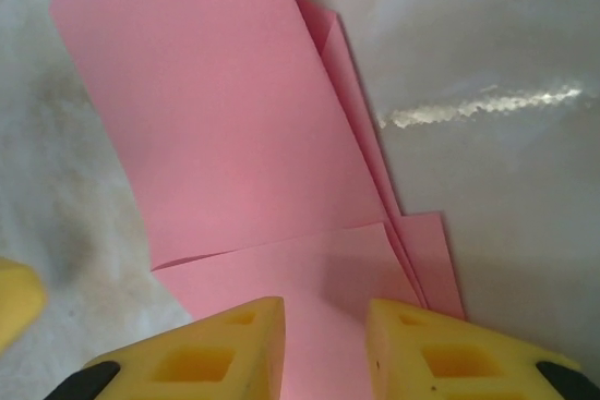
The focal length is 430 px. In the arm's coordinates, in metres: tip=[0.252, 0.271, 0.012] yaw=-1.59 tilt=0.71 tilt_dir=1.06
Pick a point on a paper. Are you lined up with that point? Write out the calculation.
Paper: pixel (328, 275)
Spot straight below the gripper: (343, 308)
Error right in the image ≈ -0.004 m
Error up in the image ≈ 0.007 m
Image right, in the arm's axes = (cos(yaw), sin(yaw)) = (cos(-1.59), sin(-1.59)) = (-0.019, -1.000)
Image up, in the arm's axes = (-sin(yaw), cos(yaw)) = (1.000, -0.019)
Move = error right × image right + error up × image up = -0.004 × (-0.019, -1.000) + 0.007 × (1.000, -0.019) = (0.007, 0.004) m
New position = tip + move = (0.252, 0.271) + (0.007, 0.004) = (0.259, 0.275) m
Distance to move = √(0.007² + 0.004²) = 0.008 m
Lined up (within 0.02 m)? 0.008 < 0.02, so yes
